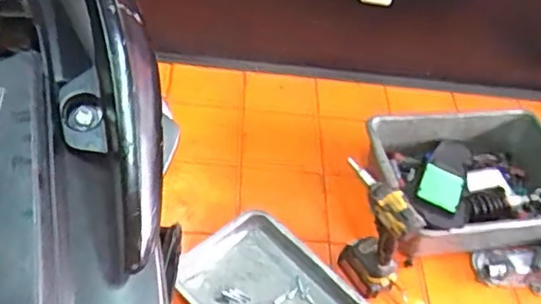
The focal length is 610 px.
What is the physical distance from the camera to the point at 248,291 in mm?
1196

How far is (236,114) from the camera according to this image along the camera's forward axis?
5.004ft

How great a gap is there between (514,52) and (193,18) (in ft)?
2.83

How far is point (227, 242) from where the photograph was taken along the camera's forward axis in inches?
49.98

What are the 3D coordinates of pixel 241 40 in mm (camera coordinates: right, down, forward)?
(-81, -317, 1722)

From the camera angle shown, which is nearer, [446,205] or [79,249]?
[79,249]

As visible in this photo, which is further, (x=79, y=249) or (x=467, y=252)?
(x=467, y=252)

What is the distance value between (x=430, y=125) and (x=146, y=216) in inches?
43.94

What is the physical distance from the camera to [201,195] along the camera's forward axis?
4.535 ft

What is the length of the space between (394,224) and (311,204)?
322 mm

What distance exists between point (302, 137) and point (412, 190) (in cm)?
33.3

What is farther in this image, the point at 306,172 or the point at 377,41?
the point at 377,41

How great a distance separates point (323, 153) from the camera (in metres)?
1.45

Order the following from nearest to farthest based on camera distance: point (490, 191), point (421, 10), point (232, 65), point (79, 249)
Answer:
point (79, 249)
point (490, 191)
point (421, 10)
point (232, 65)

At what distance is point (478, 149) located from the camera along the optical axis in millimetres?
1435

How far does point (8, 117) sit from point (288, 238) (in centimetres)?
92.3

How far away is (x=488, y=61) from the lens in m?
1.59

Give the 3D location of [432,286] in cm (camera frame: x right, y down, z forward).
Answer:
(34.2, 28.4, 128.9)

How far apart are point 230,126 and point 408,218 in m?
0.57

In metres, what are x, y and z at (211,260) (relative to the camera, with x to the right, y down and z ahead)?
(-0.120, 0.221, 1.245)

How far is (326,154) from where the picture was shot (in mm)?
1442

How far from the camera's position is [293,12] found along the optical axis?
1.57 m

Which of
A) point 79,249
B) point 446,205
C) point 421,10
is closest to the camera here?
point 79,249
